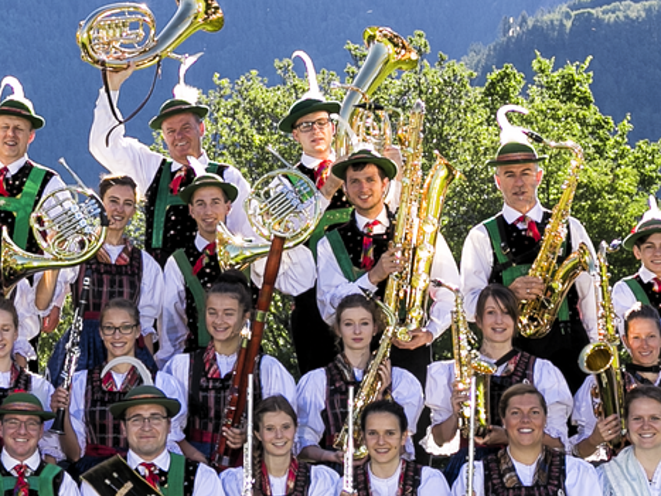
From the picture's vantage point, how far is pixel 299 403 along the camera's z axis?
804cm

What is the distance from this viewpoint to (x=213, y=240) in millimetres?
8672

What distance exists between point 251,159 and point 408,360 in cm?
3107

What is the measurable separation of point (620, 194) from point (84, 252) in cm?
3124

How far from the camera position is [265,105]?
136 ft

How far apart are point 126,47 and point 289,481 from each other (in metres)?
2.75

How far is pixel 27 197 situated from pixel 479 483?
2662mm

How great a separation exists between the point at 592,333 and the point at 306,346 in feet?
4.51

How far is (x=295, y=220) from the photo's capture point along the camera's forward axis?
8.15m

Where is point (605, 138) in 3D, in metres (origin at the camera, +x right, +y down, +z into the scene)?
(6.38, -2.62, 43.31)

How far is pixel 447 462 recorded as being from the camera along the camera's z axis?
7717 mm

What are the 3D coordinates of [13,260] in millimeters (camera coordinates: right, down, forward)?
(-1492, 55, 8021)

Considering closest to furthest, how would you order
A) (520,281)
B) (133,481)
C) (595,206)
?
(133,481) → (520,281) → (595,206)

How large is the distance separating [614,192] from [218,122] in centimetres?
925

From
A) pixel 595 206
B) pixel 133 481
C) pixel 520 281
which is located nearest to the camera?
pixel 133 481

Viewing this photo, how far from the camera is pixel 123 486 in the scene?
22.9 ft

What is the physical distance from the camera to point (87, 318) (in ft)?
27.4

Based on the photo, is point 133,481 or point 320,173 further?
point 320,173

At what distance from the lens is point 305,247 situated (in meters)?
8.70

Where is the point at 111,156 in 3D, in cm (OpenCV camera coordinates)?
(-119, -50, 930)

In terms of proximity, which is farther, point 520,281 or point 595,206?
point 595,206

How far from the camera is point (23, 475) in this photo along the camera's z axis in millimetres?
7060
